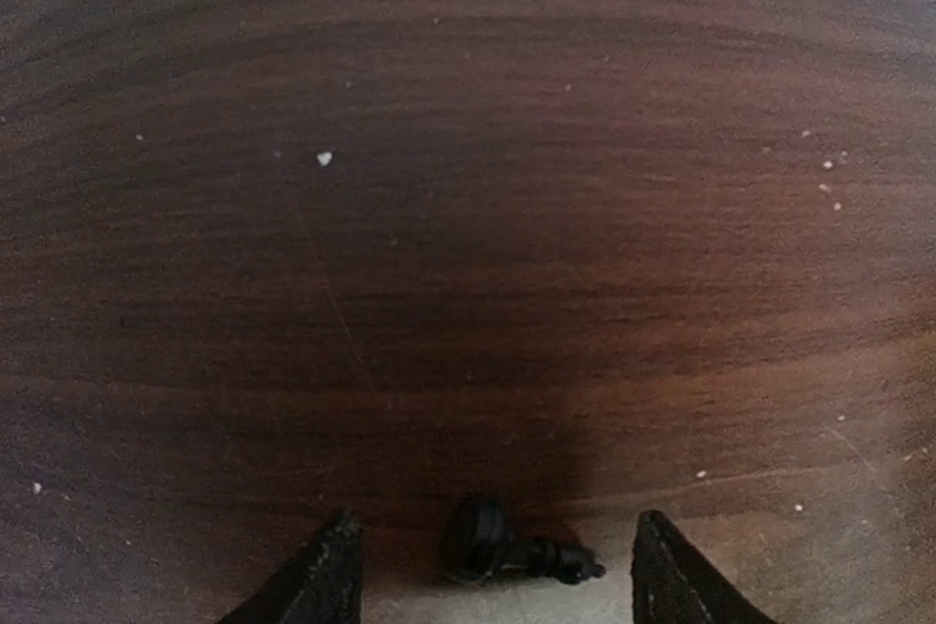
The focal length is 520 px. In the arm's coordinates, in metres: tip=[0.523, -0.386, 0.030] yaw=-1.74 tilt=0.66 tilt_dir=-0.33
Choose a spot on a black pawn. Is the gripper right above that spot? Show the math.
Black pawn: pixel (482, 543)
Where the gripper would land: (493, 523)
Offset right in the image ≈ -0.002 m
Offset up in the image ≈ -0.004 m
Image right, in the arm's axes = (cos(yaw), sin(yaw)) = (cos(-1.74), sin(-1.74)) = (-0.168, -0.986)
Image up, in the arm's axes = (-sin(yaw), cos(yaw)) = (0.986, -0.168)
Move = offset right · image right + offset up · image up = -0.002 · (-0.168, -0.986) + (-0.004) · (0.986, -0.168) = (-0.004, 0.003) m
Goal = tip + move = (0.523, -0.386) + (-0.004, 0.003) = (0.519, -0.383) m
Length of the move = √((-0.004)² + 0.003²) = 0.005 m
Lined up (within 0.02 m)? 0.005 < 0.02, so yes
